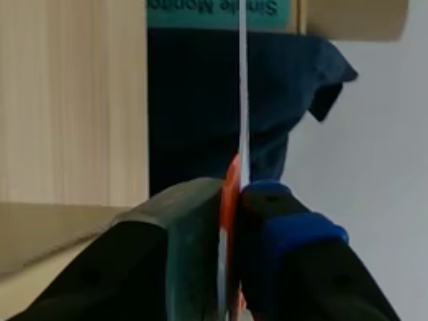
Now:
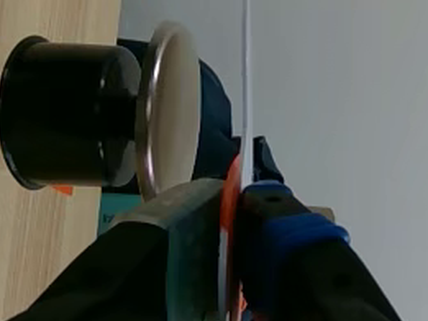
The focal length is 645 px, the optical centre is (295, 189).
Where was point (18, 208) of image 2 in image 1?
out of view
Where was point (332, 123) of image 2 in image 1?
out of view
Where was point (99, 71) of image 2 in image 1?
out of view
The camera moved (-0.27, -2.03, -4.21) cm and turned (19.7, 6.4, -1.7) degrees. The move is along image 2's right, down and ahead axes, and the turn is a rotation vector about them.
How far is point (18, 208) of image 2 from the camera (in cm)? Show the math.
Match in image 1: out of view, so can't triangulate
Estimated depth ~ 42.2 cm
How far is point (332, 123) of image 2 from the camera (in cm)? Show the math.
Match in image 1: out of view, so can't triangulate
Estimated depth ~ 102.6 cm
